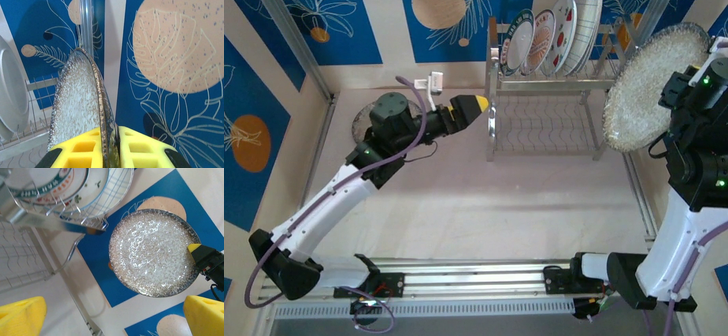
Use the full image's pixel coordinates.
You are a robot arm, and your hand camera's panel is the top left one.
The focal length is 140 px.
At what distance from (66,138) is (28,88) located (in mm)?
377

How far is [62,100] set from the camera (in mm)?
234

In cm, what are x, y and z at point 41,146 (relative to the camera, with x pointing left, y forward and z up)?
(32.0, 62.5, -28.7)

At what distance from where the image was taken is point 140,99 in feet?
1.404

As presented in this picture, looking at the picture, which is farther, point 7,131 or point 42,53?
point 42,53

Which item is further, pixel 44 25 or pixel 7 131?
pixel 44 25

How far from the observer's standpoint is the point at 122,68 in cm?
46.9

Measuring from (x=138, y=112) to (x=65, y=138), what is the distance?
293 mm

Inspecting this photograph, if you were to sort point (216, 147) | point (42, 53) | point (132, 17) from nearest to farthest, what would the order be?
point (216, 147), point (132, 17), point (42, 53)

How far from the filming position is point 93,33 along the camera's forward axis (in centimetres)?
58.3

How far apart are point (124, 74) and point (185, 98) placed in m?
0.217

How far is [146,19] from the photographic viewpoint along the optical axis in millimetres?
325

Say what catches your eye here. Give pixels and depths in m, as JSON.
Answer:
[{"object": "speckled grey plate", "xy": [75, 105], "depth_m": 0.183}]

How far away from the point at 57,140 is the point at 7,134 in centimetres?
12.4

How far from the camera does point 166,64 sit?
0.311 metres

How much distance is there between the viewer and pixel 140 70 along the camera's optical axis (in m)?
0.393

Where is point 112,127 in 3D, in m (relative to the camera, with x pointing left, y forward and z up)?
(0.000, 0.071, -0.022)

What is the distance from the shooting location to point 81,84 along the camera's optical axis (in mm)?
167
